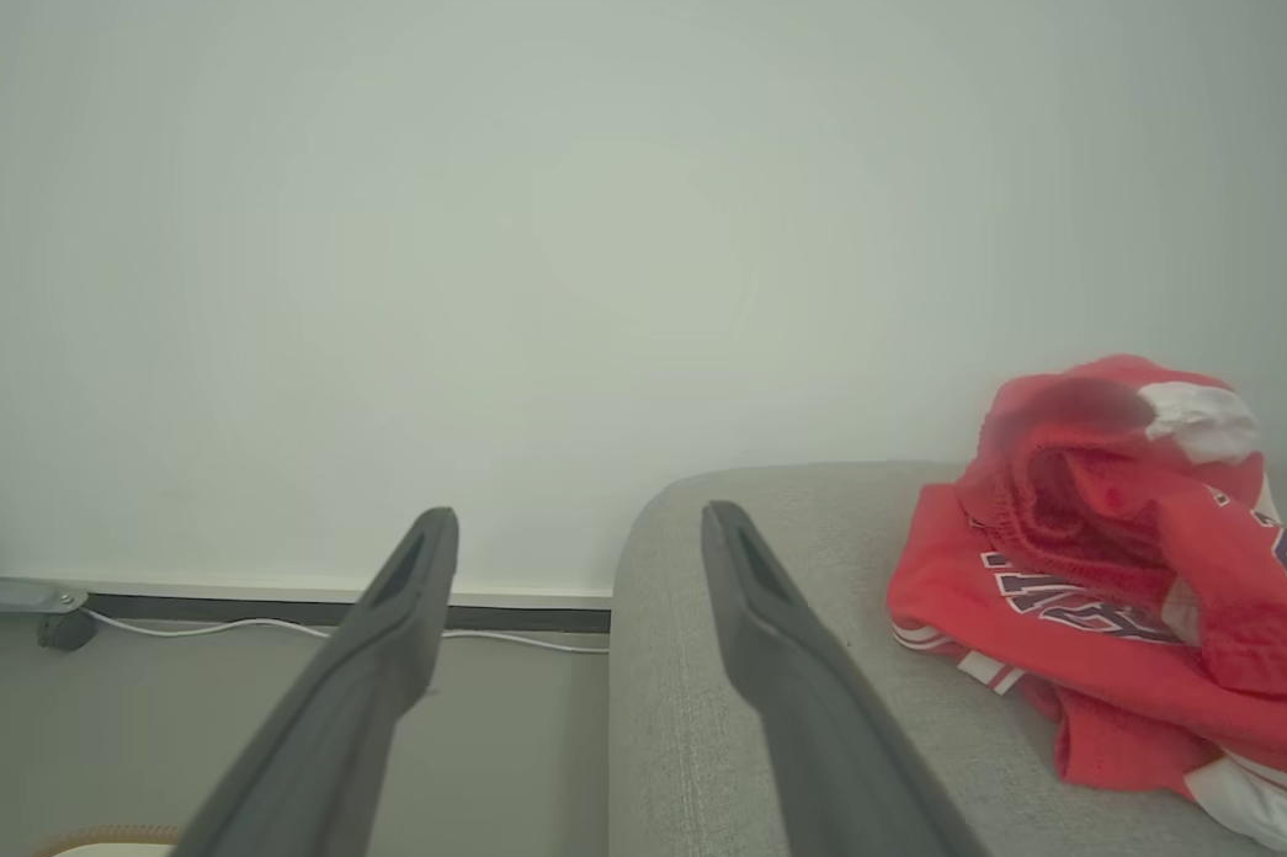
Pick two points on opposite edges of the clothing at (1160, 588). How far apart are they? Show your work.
Actual size ~ 17.4 cm
Opposite edges: (1095, 787), (1227, 385)
Apparent size = sqrt((1227 - 1095)**2 + (787 - 385)**2) = 423 px
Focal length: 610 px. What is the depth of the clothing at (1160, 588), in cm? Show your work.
Distance from the camera = focal length * actual size / apparent size = 610 * 17.4 / 423 = 25.1 cm
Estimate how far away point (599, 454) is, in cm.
71.7
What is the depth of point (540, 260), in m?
0.60
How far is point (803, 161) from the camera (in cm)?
53.9
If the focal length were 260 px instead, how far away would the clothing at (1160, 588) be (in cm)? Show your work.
Distance from the camera = focal length * actual size / apparent size = 260 * 17.4 / 423 = 10.7 cm
